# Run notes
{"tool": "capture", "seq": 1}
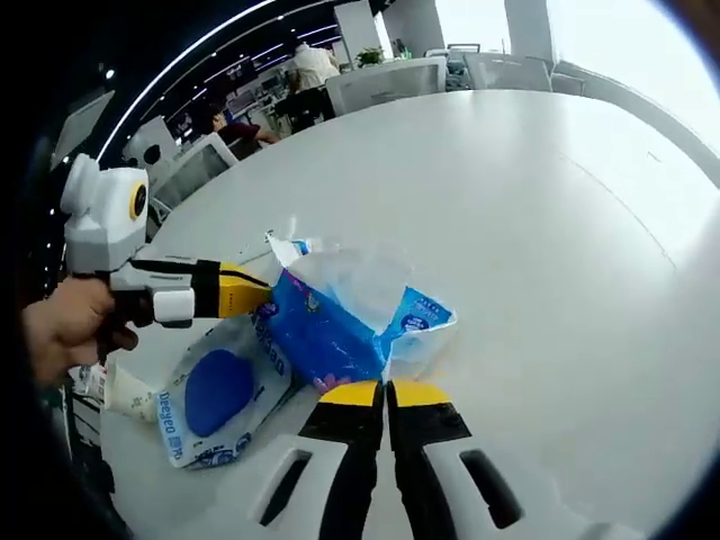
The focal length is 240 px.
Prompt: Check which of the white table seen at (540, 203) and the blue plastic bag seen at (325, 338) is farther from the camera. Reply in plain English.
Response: Of the pair the white table seen at (540, 203) and the blue plastic bag seen at (325, 338), the one farther out is the white table.

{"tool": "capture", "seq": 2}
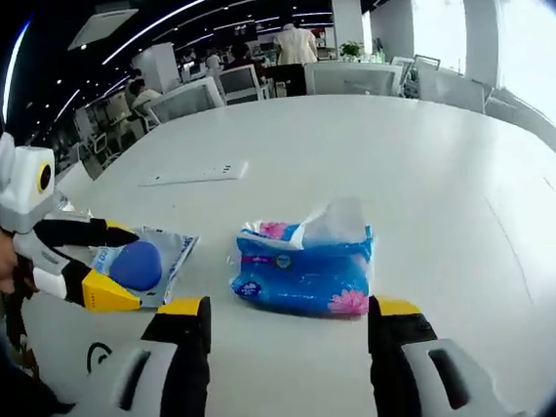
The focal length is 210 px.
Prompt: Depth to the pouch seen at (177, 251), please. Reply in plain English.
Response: The pouch seen at (177, 251) lies at roughly 25.7 centimeters from the camera.

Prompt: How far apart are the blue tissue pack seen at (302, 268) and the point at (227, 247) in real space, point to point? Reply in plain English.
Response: Measured in 3D, the distance from the blue tissue pack seen at (302, 268) to the point at (227, 247) is 11.8 centimeters.

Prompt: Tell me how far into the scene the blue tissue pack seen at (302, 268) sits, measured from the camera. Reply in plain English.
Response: The blue tissue pack seen at (302, 268) appears at a camera distance of 19.0 centimeters.

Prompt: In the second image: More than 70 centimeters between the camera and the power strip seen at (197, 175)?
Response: No

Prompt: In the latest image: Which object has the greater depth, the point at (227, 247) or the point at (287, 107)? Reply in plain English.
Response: Depth comparison of the point at (227, 247) and the point at (287, 107): the farther is the point at (287, 107).

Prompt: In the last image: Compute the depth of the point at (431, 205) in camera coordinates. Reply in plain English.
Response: Measured from the camera, the point at (431, 205) is 25.4 centimeters away.

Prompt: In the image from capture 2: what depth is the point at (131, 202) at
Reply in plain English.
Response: The point at (131, 202) lies at roughly 40.6 centimeters from the camera.

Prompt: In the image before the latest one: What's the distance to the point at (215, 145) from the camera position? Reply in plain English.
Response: The point at (215, 145) sits 66.5 centimeters from the camera.

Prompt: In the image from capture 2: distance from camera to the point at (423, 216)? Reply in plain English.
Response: Relative to the camera, the point at (423, 216) sits at a depth of 24.4 centimeters.

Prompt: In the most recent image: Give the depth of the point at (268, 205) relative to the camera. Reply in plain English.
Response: From the look of it, the point at (268, 205) is 31.4 centimeters from the camera.

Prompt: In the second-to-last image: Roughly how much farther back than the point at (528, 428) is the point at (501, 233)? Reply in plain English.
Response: How much farther the point at (501, 233) is than the point at (528, 428) from the camera: 10.5 centimeters.

